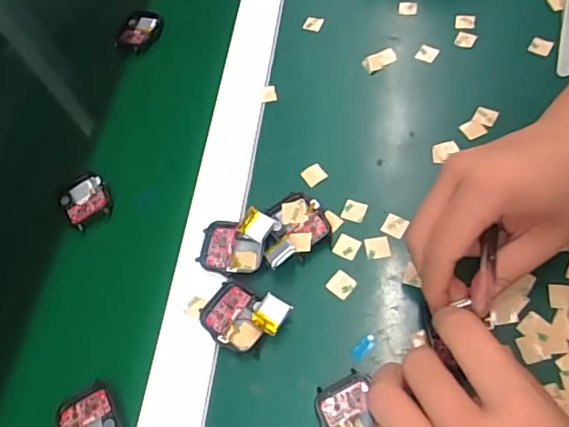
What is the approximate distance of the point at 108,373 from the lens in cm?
33.7

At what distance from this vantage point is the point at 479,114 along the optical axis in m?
0.39

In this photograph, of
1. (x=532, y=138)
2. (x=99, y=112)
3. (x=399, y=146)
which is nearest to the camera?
(x=532, y=138)

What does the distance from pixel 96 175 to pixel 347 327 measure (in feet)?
0.76

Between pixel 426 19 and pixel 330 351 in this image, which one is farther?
pixel 426 19

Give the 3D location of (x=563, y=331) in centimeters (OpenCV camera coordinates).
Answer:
(16.5, 7.0, 30.5)

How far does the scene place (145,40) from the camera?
0.49 m

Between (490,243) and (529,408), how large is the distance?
95 mm

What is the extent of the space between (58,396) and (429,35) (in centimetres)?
39.1

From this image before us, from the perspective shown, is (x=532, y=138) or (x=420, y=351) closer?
(x=420, y=351)

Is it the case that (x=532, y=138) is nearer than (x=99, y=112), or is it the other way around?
(x=532, y=138)

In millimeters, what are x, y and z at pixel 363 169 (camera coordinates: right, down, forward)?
(58, -33, 383)

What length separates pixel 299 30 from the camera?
46.7 cm

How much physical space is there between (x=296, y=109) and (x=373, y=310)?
0.18 metres

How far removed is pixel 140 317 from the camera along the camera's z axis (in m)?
0.36

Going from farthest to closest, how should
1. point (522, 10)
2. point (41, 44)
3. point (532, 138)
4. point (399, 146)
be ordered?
point (41, 44) → point (522, 10) → point (399, 146) → point (532, 138)

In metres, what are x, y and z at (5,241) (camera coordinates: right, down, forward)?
(-0.548, 0.054, 1.043)

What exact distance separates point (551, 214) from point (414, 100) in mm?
164

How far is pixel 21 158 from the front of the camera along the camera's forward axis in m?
1.07

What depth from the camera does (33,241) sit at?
1081 millimetres

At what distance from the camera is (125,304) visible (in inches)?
14.26

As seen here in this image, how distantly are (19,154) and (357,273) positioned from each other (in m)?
0.95

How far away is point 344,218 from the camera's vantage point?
36.3 cm
